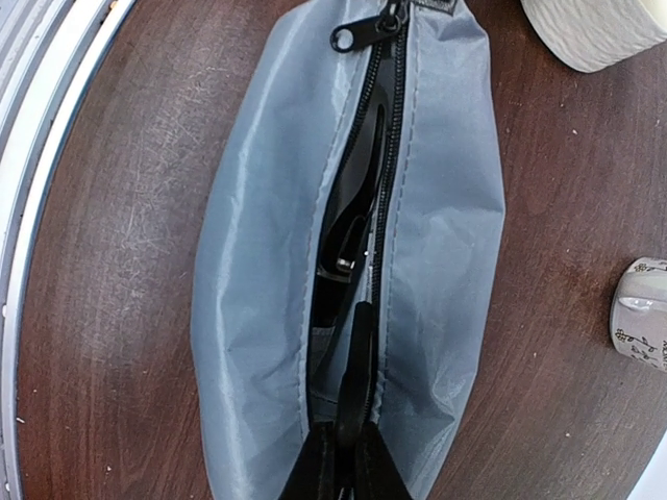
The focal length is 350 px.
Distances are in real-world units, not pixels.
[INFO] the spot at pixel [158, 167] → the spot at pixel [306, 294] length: 111 millimetres
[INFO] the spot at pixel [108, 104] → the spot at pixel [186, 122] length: 46 millimetres
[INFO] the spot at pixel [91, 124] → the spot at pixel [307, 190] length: 139 millimetres
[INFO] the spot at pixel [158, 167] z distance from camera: 155 millimetres
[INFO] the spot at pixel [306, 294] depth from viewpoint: 96 millimetres
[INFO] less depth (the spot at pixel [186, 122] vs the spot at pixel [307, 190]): the spot at pixel [307, 190]
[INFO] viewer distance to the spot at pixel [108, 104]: 145 millimetres
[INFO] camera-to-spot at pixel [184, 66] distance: 152 millimetres
